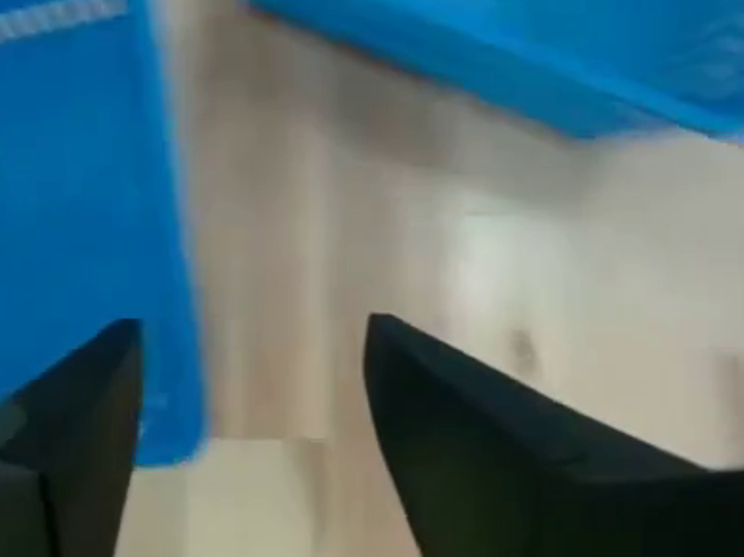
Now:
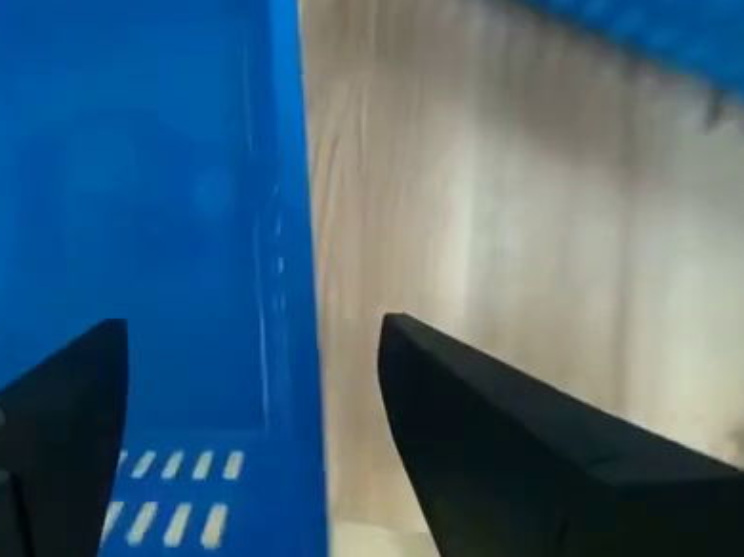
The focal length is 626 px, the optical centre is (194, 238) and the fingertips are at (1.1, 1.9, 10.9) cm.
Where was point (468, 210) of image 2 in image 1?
[319, 203]
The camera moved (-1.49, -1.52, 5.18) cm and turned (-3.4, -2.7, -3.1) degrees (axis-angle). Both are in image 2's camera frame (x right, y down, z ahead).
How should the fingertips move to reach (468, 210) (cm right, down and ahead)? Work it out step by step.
Match in image 1: (319, 203)
Lens distortion: small
With the camera's turn undone = (319, 203) rotated by (3.4, 2.7, 3.1) degrees = (353, 173)
Parallax in x = 353 - 468 = -115 px
Pixels from centre = 353 - 194 = 159 px
Depth = (focal length * move right - pixels from centre * move ahead) / parallax = (626 * (-1.49) - 159 * 5.18) / (-115) = (-932.74 - 823.62) / (-115) = -1756.36 / (-115) = 15.3 cm
Right of the camera = (x - centre x) * depth / focal length = (468 - 194) * 15.3 / 626 = 6.7 cm
Down from the camera = (y - centre y) * depth / focal length = (210 - 238) * 15.3 / 626 = -0.7 cm
From the fingertips = (right, down, depth) - fingertips = (6.7, -0.7, 15.3) - (1.1, 1.9, 10.9) = (5.6, -2.6, 4.4) cm
Between the fingers? no
